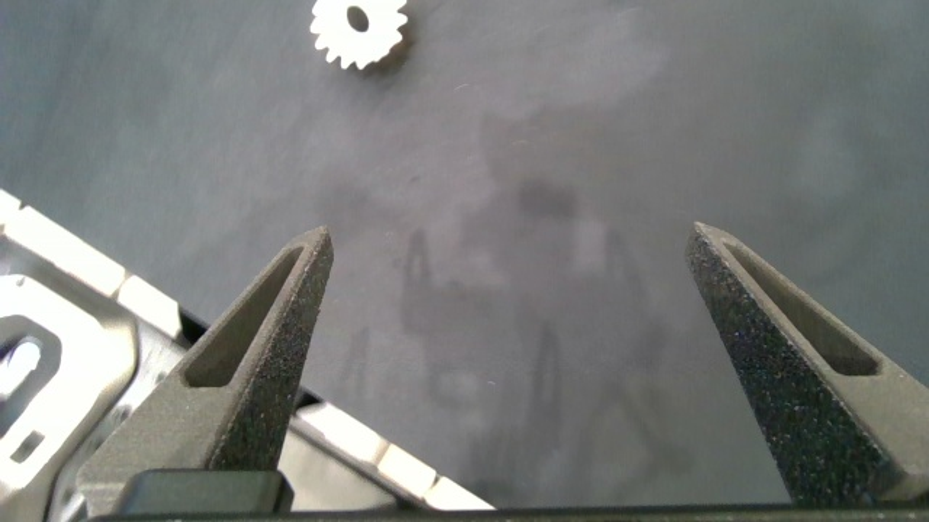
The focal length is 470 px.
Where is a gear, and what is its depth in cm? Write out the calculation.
Pixel: (356, 26)
Endpoints: (318, 34), (401, 34)
Apparent span = 401 - 318 = 83 px
True span ≈ 4.0 cm
Depth = focal length × true span / apparent span = 470 × 4.0 / 83 = 22.7 cm
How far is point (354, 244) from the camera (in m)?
0.26
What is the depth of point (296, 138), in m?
0.26
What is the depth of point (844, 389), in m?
0.07
